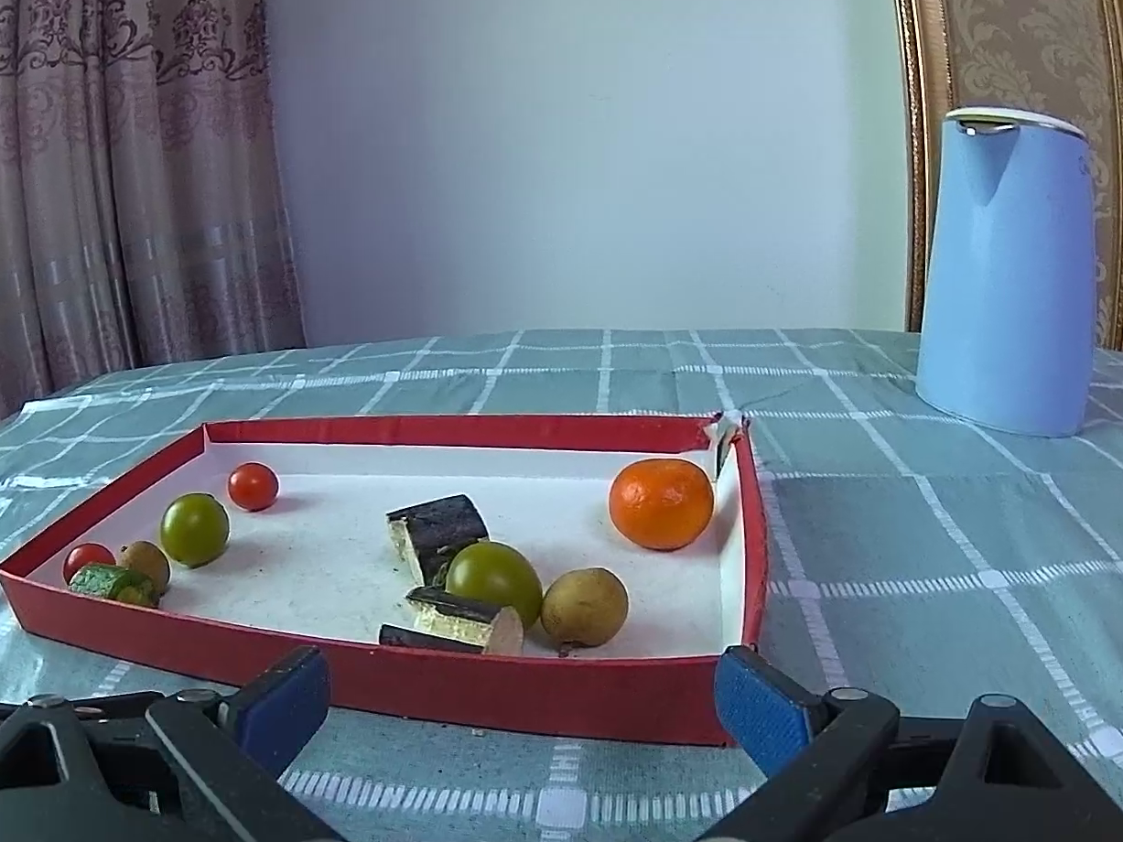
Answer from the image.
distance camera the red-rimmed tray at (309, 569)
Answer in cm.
The depth is 29.8 cm.

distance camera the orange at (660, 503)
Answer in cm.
The depth is 28.1 cm.

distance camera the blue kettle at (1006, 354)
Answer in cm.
The depth is 38.6 cm.

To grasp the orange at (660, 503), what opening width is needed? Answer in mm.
Close to 45 mm.

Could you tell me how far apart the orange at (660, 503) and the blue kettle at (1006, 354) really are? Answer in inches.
Straight line: 12.4 in.

